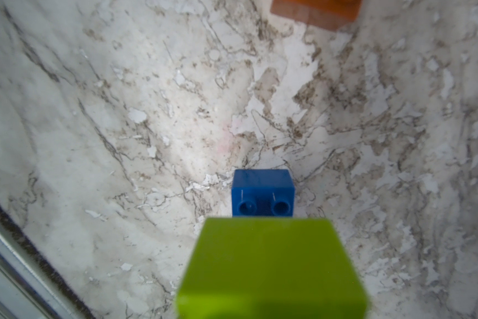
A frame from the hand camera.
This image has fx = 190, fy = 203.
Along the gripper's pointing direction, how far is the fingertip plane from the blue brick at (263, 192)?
around 1.2 centimeters

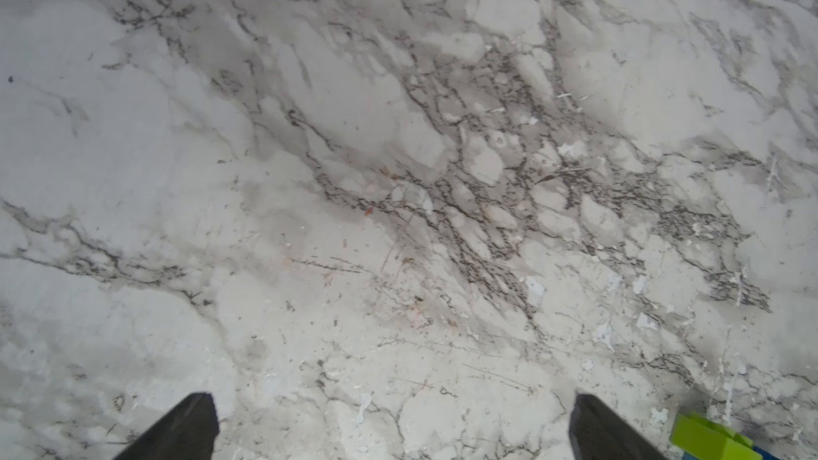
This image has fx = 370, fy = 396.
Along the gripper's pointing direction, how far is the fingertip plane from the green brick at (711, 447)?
around 7.3 centimeters

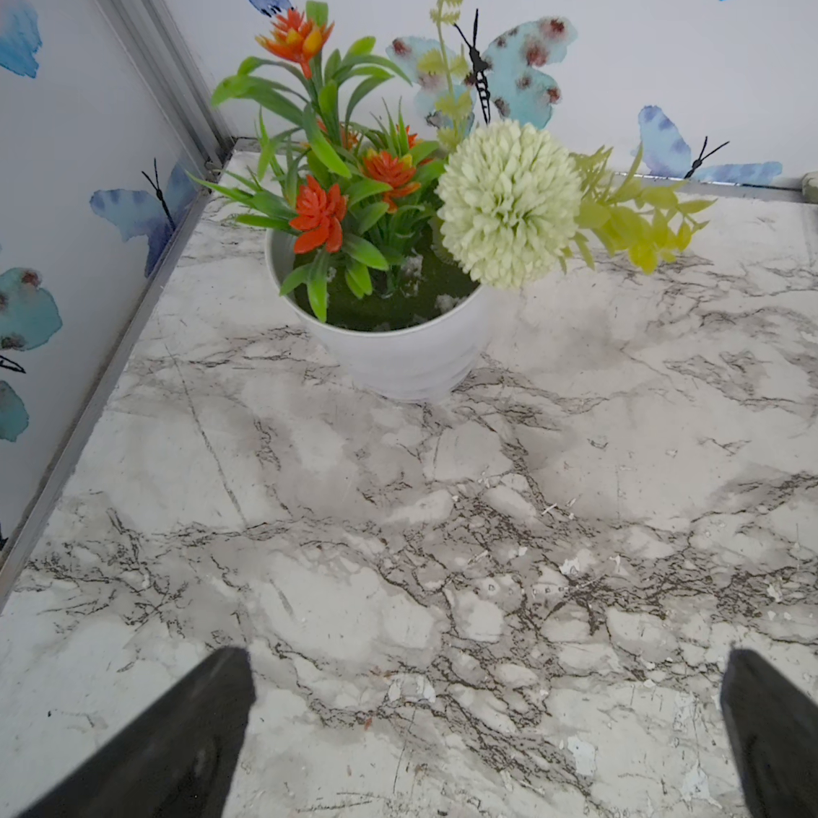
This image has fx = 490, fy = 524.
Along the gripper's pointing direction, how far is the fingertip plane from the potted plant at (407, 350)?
around 16.7 centimeters

